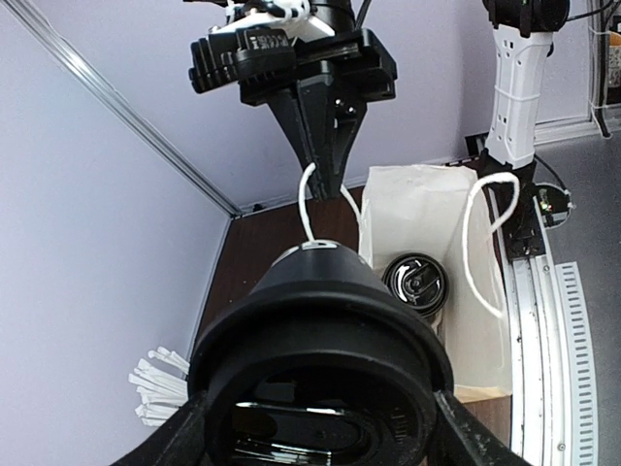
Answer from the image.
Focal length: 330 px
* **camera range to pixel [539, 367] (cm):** 37.4
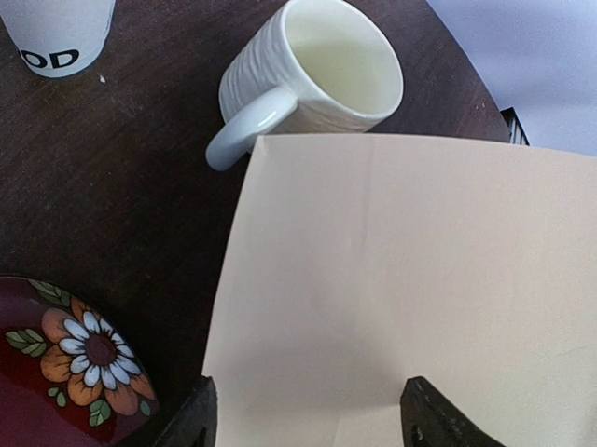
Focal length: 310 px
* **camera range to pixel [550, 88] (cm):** 45.0
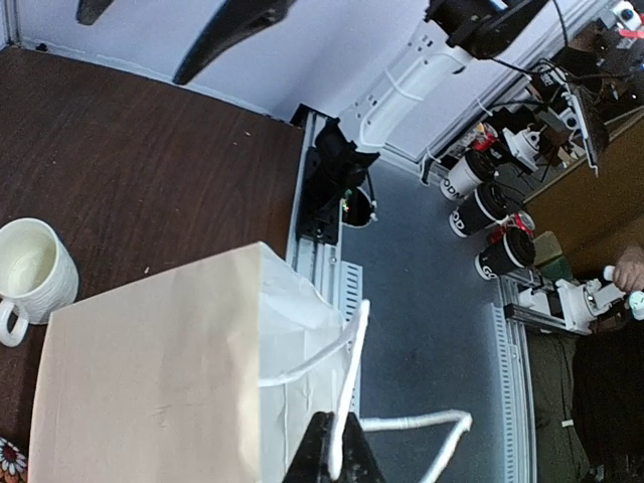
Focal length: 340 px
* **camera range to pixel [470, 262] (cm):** 69.4
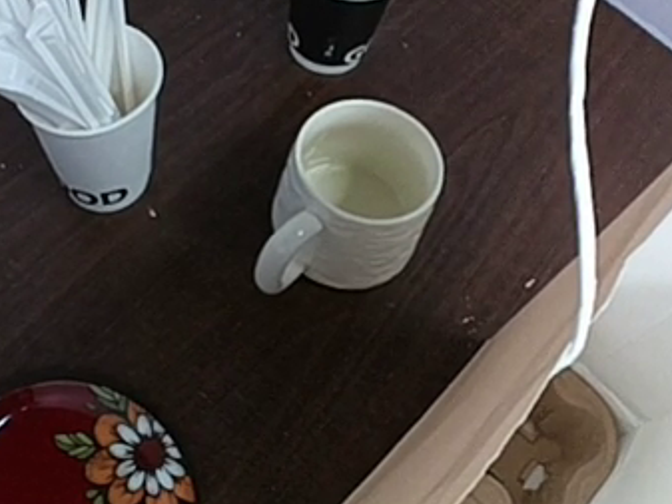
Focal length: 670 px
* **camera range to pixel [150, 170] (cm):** 44.8
